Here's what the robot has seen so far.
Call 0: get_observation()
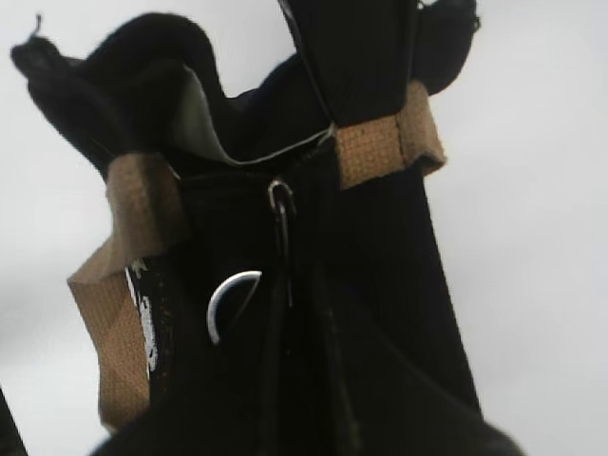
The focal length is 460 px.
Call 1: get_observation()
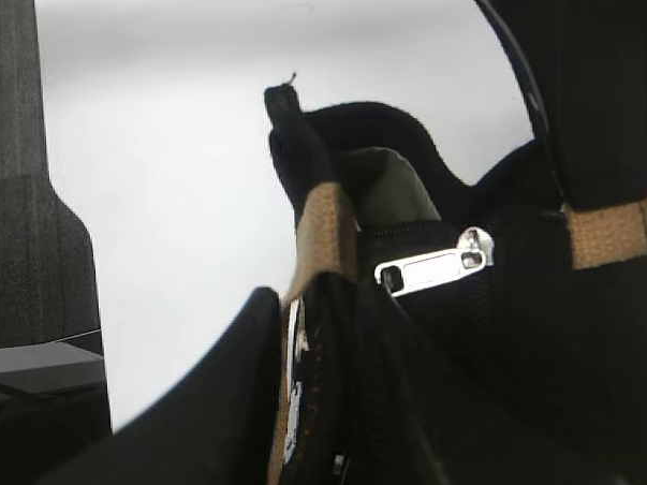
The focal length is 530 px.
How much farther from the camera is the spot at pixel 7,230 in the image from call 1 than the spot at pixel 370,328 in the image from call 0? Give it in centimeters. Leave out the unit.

128.5

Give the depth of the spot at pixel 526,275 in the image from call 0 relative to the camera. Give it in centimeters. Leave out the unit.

36.9

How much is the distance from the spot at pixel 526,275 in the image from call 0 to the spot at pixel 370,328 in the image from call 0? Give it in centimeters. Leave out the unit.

32.4

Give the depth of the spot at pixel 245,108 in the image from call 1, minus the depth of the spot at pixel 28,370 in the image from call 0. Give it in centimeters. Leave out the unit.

9.1

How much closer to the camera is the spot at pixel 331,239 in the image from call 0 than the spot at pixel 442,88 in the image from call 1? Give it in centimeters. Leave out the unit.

26.5

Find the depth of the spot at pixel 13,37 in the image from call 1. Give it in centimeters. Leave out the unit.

150.4

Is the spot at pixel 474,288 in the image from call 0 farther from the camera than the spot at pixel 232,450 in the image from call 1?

Yes

